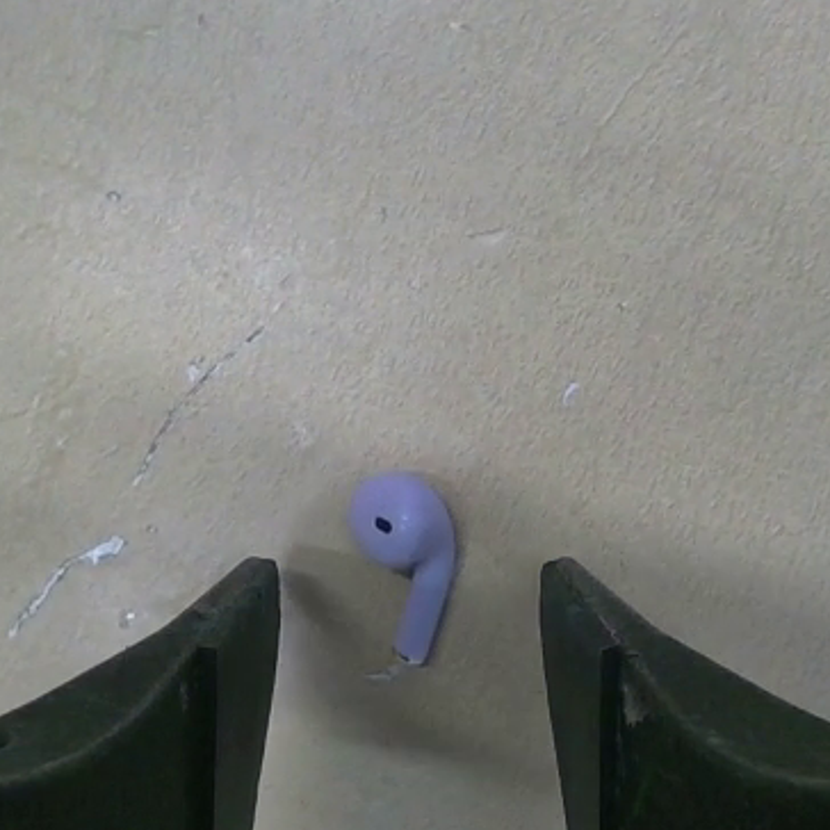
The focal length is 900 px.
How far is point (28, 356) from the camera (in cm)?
15.7
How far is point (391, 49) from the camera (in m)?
0.142
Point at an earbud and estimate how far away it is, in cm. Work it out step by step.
Location: (397, 516)
Edges: (382, 476), (439, 625)
Apparent size = sqrt((439 - 382)^2 + (625 - 476)^2) = 160 px
Actual size: about 2.8 cm
Distance from the camera = focal length * actual size / apparent size = 900 * 2.8 / 160 = 15.8 cm
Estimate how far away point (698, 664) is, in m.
0.098
